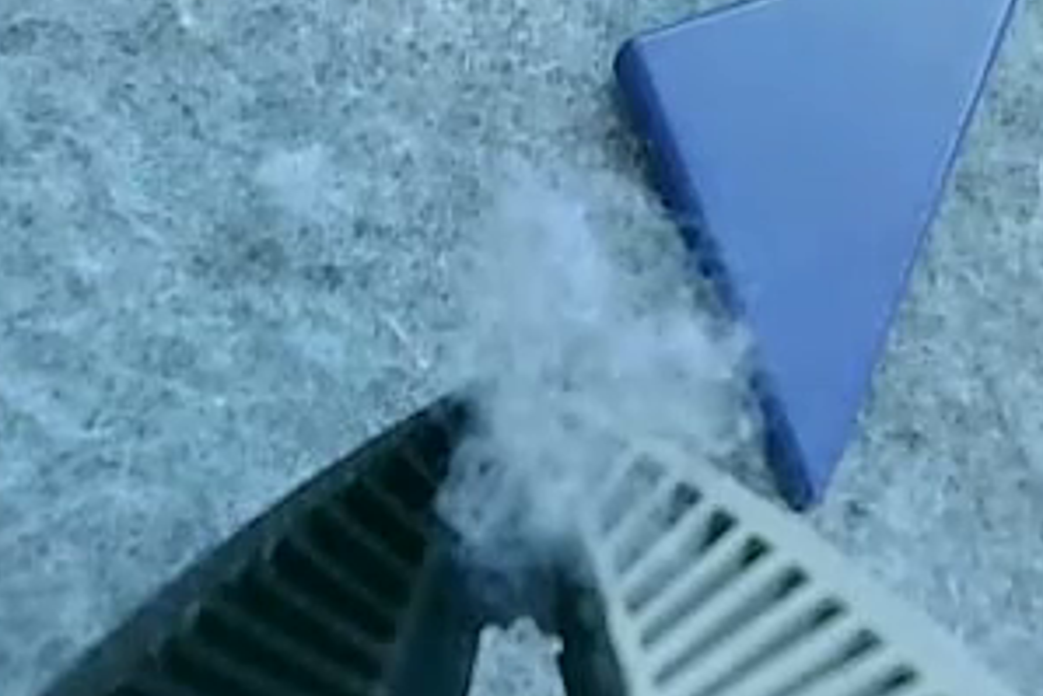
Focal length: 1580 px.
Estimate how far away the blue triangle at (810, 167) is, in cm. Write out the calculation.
True span ≈ 3.1 cm
Edges: (621, 96), (935, 214)
Span in pixels = sqrt((935 - 621)^2 + (214 - 96)^2) = 335 px
Distance = focal length * true span / span in pixels = 1580 * 3.1 / 335 = 14.6 cm
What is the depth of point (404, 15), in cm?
15.1
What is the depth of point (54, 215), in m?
0.142
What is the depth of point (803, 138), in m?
0.145
